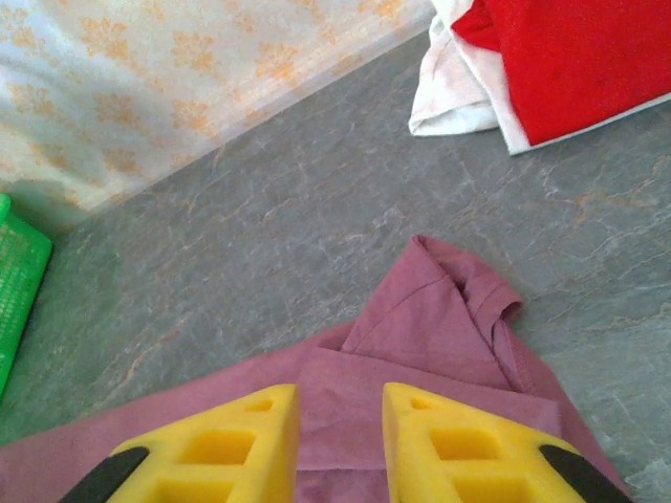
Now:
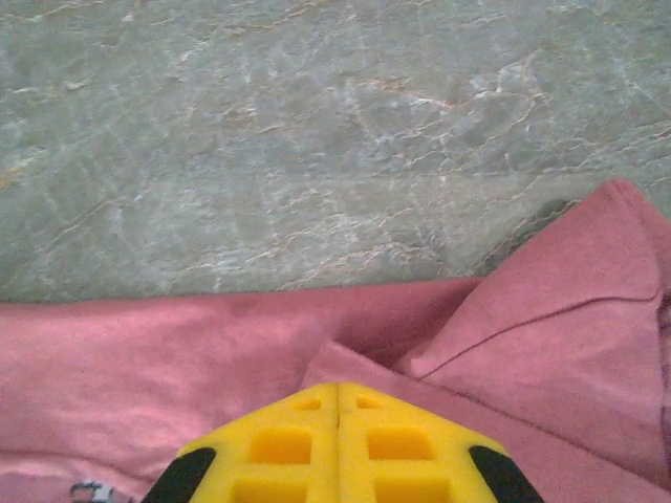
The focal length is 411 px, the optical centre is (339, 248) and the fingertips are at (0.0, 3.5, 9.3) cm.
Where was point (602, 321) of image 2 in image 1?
[425, 299]
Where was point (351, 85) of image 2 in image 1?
[321, 241]
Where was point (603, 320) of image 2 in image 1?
[425, 298]
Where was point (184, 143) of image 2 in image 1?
[251, 289]
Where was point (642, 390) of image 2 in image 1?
[467, 334]
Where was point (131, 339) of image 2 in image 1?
[220, 389]
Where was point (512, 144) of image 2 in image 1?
[395, 242]
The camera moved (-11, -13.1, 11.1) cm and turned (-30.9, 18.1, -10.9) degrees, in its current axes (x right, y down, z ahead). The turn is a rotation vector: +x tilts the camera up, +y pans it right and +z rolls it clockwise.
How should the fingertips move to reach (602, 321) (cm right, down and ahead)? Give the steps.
Match in image 1: (425, 299)
Lens distortion: small
Without the rotation = (425, 299) rotated by (30.9, -18.1, 10.9) degrees = (304, 71)
Shift in x = 304 - 602 = -298 px
Pixels from centre = 304 - 339 = -35 px
Depth = (focal length * move right - pixels from centre * move ahead) / shift = (411 * (-11) - (-35) * 11.1) / (-298) = (-4521 - (-388.5)) / (-298) = -4132.5 / (-298) = 13.9 cm
Right of the camera = (x - centre x) * depth / focal length = (602 - 339) * 13.9 / 411 = 8.9 cm
Down from the camera = (y - centre y) * depth / focal length = (321 - 248) * 13.9 / 411 = 2.5 cm
Offset = (right, down, depth) - fingertips = (8.9, 2.5, 13.9) - (0.0, 3.5, 9.3) = (8.9, -1.0, 4.6) cm
Would closing now pinch that exact spot? no
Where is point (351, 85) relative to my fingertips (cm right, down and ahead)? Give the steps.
Match in image 1: (321, 241)
Lens distortion: small
Without the rotation = (321, 241) rotated by (30.9, -18.1, 10.9) degrees = (193, -38)
Shift in x = 193 - 351 = -158 px
Pixels from centre = 193 - 339 = -146 px
Depth = (focal length * move right - pixels from centre * move ahead) / shift = (411 * (-11) - (-146) * 11.1) / (-158) = (-4521 - (-1620.6)) / (-158) = -2900.4 / (-158) = 18.4 cm
Right of the camera = (x - centre x) * depth / focal length = (351 - 339) * 18.4 / 411 = 0.5 cm
Down from the camera = (y - centre y) * depth / focal length = (85 - 248) * 18.4 / 411 = -7.3 cm
Offset = (right, down, depth) - fingertips = (0.5, -7.3, 18.4) - (0.0, 3.5, 9.3) = (0.5, -10.8, 9.1) cm
Would closing now pinch that exact spot? no
